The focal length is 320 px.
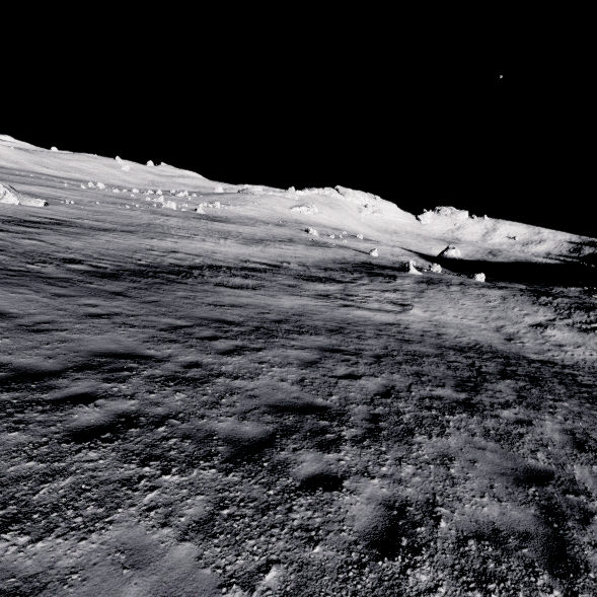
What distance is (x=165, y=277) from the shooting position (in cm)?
1667

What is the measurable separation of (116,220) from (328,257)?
970 inches

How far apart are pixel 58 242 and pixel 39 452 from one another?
20.4m

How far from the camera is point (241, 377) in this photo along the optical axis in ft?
23.6

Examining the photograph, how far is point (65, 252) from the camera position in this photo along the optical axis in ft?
58.5

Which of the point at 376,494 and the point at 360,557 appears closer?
the point at 360,557

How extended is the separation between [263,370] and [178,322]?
3.86 metres

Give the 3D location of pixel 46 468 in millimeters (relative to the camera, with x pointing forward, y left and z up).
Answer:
(3852, 2948, -1997)

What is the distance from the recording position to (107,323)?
8.97 m

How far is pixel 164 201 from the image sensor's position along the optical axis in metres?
78.8

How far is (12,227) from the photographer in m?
22.0

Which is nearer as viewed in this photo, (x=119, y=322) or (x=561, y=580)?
(x=561, y=580)

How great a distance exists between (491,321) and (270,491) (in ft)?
65.1

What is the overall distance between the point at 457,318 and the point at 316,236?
169 feet

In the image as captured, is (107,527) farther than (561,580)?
No

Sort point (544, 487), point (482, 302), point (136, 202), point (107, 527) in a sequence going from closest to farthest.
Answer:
1. point (107, 527)
2. point (544, 487)
3. point (482, 302)
4. point (136, 202)

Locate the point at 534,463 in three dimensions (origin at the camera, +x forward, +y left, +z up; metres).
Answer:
(5.81, -4.37, -3.06)

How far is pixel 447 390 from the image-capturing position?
28.2 feet

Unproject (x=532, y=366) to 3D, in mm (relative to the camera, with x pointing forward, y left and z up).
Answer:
(12867, -9540, -2774)

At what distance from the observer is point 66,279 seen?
12.9 metres

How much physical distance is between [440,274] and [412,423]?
34346 mm

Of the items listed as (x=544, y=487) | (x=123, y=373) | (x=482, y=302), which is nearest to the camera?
(x=544, y=487)

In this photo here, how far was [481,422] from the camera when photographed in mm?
7112
